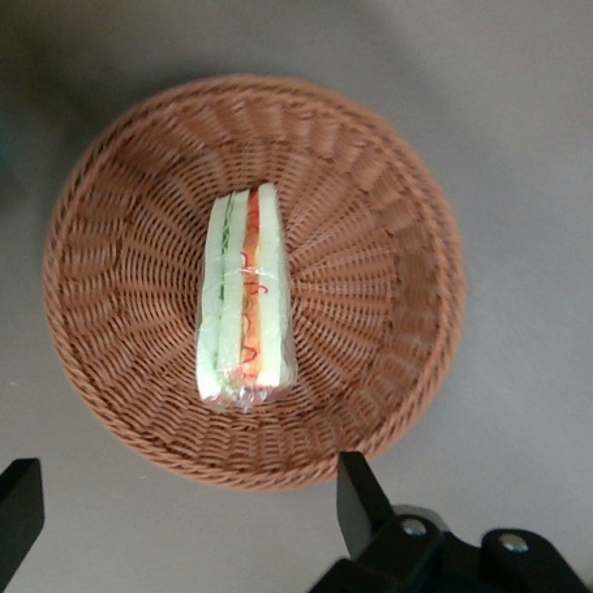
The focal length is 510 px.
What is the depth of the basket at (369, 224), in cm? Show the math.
Real size ≈ 28.7 cm
Edges: (44, 282), (463, 282)
Apparent size = 463 − 44 = 419 px
Depth = focal length × real size / apparent size = 510 × 28.7 / 419 = 34.9 cm
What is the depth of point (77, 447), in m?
0.446
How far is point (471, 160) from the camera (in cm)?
36.9
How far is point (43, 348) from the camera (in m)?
0.430
